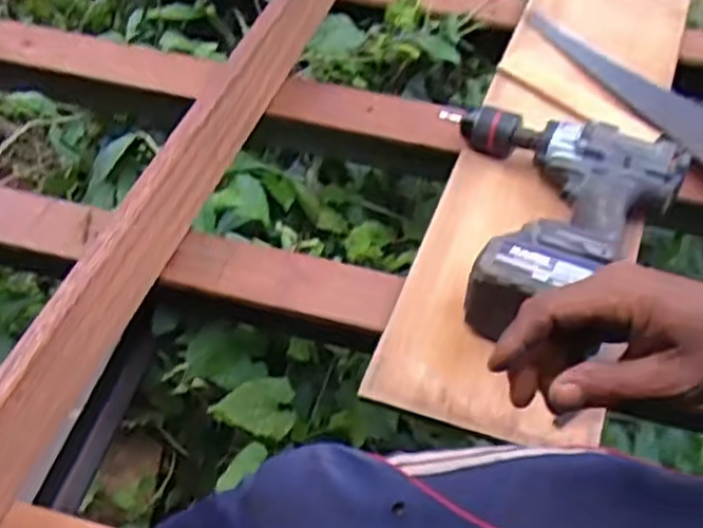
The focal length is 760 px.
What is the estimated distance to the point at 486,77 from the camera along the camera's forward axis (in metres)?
1.076

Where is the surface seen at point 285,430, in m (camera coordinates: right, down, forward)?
(-0.066, 0.166, 0.748)

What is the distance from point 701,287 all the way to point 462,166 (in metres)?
0.360

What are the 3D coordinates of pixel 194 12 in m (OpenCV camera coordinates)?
(-0.213, -0.342, 1.040)

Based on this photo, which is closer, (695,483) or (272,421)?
(695,483)

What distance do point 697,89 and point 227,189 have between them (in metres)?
0.557

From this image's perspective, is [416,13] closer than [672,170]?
No

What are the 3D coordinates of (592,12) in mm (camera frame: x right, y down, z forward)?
(309, -322, 983)

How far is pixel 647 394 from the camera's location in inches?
15.15

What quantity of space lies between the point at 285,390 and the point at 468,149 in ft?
1.009

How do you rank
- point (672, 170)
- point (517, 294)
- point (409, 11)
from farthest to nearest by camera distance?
1. point (409, 11)
2. point (672, 170)
3. point (517, 294)

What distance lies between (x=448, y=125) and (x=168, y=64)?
1.065 feet

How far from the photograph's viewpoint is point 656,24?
1.003 metres

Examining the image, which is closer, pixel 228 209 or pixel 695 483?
pixel 695 483

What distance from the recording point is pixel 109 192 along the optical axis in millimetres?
975

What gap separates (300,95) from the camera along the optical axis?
832 mm

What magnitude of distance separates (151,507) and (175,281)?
1.038ft

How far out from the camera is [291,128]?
2.792ft

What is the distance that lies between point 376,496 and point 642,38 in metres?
0.813

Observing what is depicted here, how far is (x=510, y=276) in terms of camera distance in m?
0.586

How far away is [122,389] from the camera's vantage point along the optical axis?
764mm

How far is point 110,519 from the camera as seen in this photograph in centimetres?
82.3

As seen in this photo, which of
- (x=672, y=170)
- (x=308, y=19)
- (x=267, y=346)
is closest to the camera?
(x=672, y=170)
